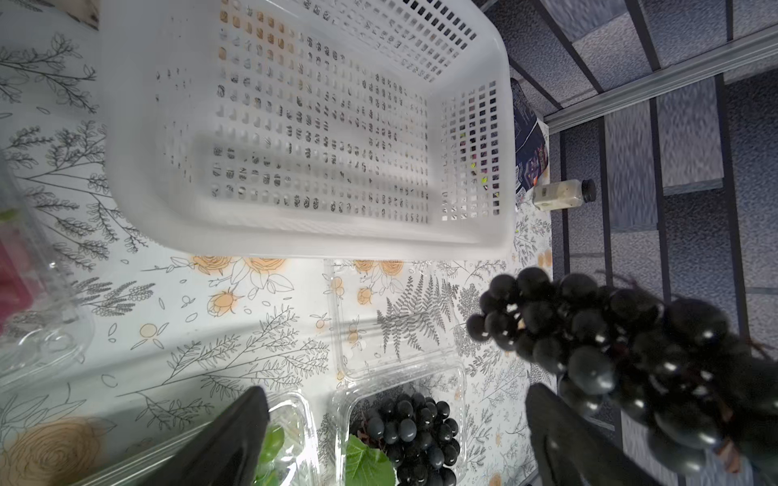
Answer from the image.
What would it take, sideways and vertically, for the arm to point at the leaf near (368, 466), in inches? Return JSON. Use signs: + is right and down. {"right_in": -1.0, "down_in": 8.9}
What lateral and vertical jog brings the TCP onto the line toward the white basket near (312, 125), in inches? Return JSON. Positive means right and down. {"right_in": -3.1, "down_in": -2.4}
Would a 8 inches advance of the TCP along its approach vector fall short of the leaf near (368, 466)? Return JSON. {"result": false}
